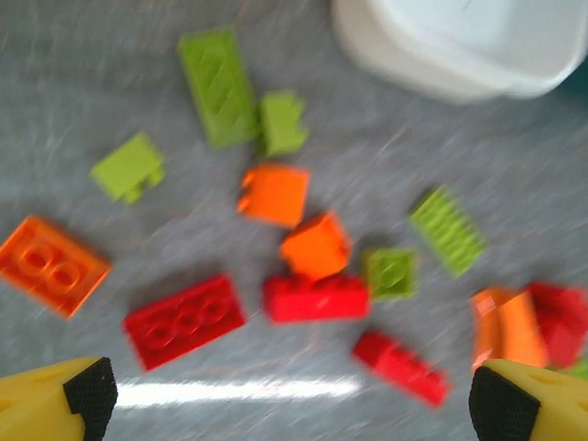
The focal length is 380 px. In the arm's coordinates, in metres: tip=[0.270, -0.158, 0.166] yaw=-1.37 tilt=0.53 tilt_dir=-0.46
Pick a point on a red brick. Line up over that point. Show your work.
Red brick: pixel (183, 320)
Spot straight below the gripper: (214, 286)
Error right in the picture ≈ -0.018 m
Error up in the picture ≈ -0.019 m
Picture right, in the arm's axes = (cos(yaw), sin(yaw)) = (cos(-1.37), sin(-1.37)) = (0.199, -0.980)
Picture up, in the arm's axes = (-sin(yaw), cos(yaw)) = (0.980, 0.199)
Move = error right × picture right + error up × picture up = -0.018 × (0.199, -0.980) + (-0.019) × (0.980, 0.199) = (-0.022, 0.014) m
New position = tip + move = (0.270, -0.158) + (-0.022, 0.014) = (0.248, -0.144) m
Distance to move = √((-0.022)² + 0.014²) = 0.026 m
Already lined up (within 0.02 m)? 0.026 ≥ 0.02, so no
